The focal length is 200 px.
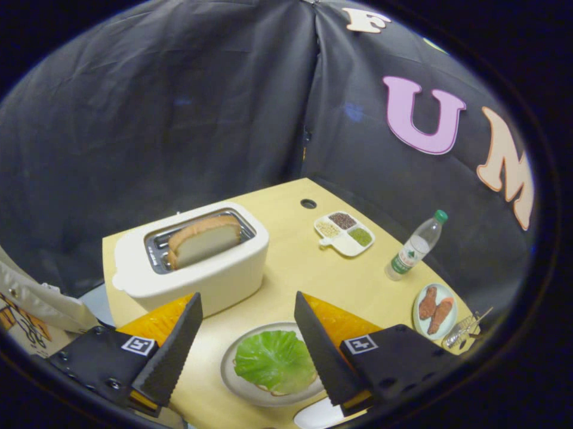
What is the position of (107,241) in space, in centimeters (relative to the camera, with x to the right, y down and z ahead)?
(-46.1, 7.6, 34.5)

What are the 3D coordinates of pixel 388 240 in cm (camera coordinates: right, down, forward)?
(32.8, 8.9, 56.1)

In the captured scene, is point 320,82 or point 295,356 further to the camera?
point 320,82

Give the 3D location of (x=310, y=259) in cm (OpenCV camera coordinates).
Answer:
(5.8, 12.1, 45.1)

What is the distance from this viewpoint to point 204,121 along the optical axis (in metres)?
0.591

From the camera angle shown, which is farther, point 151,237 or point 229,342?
point 229,342

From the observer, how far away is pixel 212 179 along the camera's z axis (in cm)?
75.4

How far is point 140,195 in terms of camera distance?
592 mm

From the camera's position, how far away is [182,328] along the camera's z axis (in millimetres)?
79

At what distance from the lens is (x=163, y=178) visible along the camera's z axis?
620 millimetres

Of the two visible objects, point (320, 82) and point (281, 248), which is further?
point (320, 82)

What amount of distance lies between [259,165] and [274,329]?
0.739 m

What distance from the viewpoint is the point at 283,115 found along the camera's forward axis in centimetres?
71.7

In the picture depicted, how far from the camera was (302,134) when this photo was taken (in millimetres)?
804

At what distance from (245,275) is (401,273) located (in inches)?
15.16

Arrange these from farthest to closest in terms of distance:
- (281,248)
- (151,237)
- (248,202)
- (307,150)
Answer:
(307,150) → (248,202) → (281,248) → (151,237)

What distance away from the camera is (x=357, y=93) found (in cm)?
56.4

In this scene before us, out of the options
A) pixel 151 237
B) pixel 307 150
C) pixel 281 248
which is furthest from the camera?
pixel 307 150

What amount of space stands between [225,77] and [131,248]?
707 millimetres

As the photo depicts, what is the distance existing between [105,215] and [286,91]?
0.930 metres

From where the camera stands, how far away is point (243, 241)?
252mm

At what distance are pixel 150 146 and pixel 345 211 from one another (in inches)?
28.57

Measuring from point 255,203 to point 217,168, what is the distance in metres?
0.288
